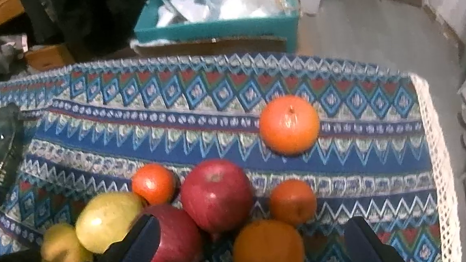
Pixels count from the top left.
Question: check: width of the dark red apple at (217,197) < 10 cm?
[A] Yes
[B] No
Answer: A

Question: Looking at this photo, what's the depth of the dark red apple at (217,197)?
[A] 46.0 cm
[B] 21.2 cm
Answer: B

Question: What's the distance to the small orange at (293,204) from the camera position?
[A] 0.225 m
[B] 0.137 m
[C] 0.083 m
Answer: A

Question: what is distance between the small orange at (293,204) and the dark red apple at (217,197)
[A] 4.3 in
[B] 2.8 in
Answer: B

